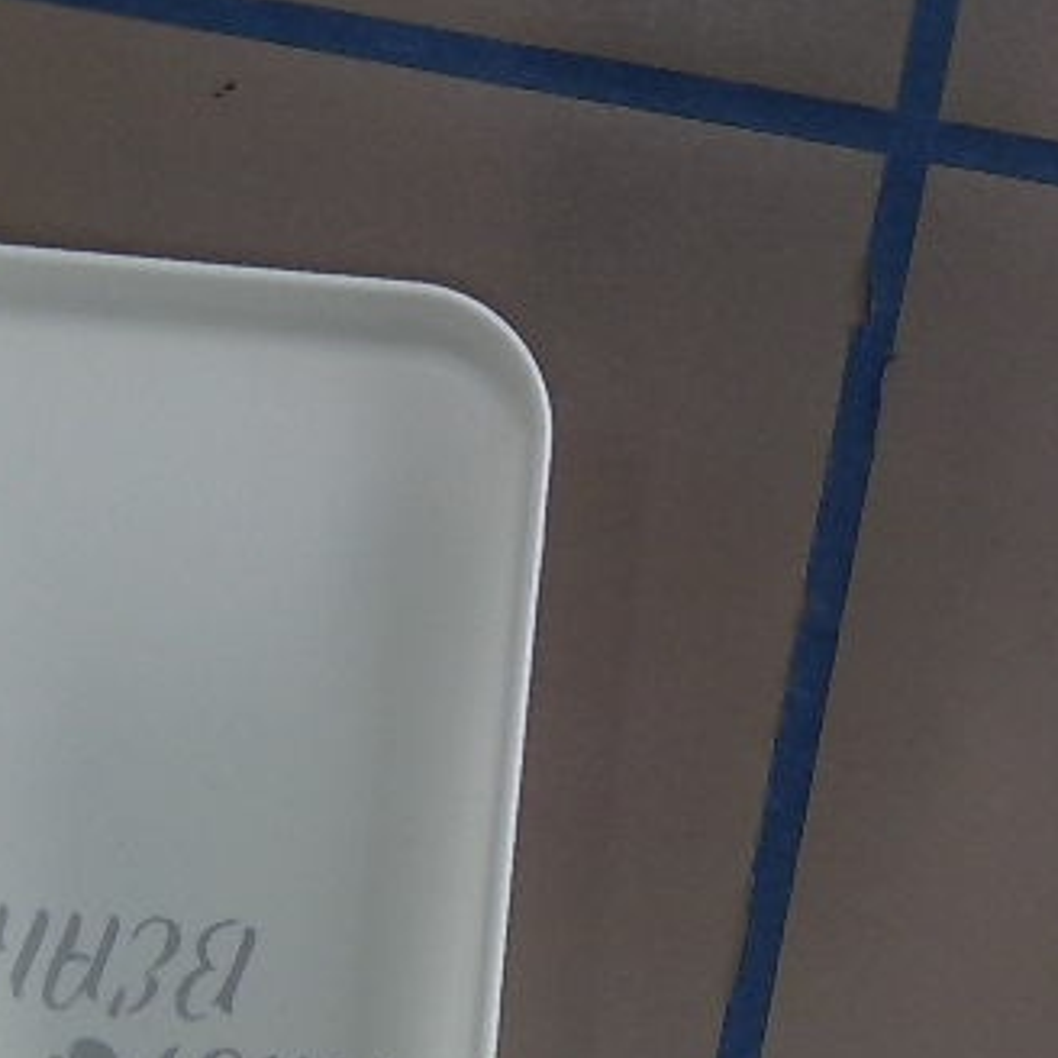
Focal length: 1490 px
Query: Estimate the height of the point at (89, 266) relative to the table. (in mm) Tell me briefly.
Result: Its height is 0 mm.
